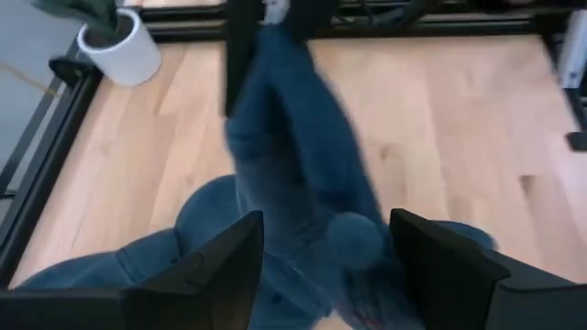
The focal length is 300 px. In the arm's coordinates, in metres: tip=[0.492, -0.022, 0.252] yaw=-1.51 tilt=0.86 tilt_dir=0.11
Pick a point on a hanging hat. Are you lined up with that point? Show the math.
Hanging hat: pixel (293, 174)
Spot straight below the gripper: (323, 219)
Gap right in the image ≈ -0.011 m
Gap up in the image ≈ 0.016 m
Image right, in the arm's axes = (cos(yaw), sin(yaw)) = (cos(-1.51), sin(-1.51)) = (0.061, -0.998)
Image up, in the arm's axes = (-sin(yaw), cos(yaw)) = (0.998, 0.061)
Move = gap right · image right + gap up · image up = -0.011 · (0.061, -0.998) + 0.016 · (0.998, 0.061) = (0.015, 0.012) m
Target = tip + move = (0.492, -0.022) + (0.015, 0.012) = (0.507, -0.010) m
Distance to move = √(0.015² + 0.012²) = 0.019 m
Lined up (within 0.02 m)? 0.019 < 0.02, so yes
